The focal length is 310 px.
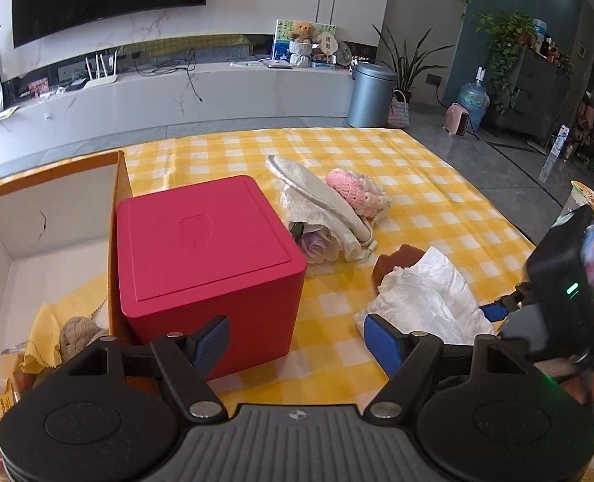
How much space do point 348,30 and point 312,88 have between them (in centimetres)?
52.9

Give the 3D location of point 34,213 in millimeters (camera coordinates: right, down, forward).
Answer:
(-300, -33, 256)

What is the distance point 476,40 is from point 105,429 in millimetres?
2809

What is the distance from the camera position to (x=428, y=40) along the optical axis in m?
1.75

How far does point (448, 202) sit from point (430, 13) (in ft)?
6.74

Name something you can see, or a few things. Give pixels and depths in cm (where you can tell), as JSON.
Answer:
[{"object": "potted plant", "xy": [412, 61], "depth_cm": 164.7}, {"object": "dark TV", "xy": [107, 2]}, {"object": "long white console", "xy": [213, 95], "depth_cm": 145.2}, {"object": "white router", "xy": [101, 75], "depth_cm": 126.6}, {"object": "drink cup", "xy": [591, 203]}, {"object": "grey bin", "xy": [372, 94], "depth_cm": 152.0}]

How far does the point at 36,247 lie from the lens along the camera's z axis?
28.2cm

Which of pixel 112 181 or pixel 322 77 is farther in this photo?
pixel 322 77

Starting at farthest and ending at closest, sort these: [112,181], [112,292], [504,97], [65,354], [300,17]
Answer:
1. [504,97]
2. [300,17]
3. [112,181]
4. [65,354]
5. [112,292]

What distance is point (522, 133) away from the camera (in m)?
2.27

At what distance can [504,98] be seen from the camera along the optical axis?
1971 mm

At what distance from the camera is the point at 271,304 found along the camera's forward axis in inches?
7.50

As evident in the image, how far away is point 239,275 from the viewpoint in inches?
6.80

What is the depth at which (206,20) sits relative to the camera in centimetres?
133.4

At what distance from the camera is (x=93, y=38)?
1146mm

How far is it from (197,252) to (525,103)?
305.1 centimetres

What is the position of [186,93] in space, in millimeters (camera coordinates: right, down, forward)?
(-569, -765, 1394)

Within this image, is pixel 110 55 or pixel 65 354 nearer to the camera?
pixel 65 354
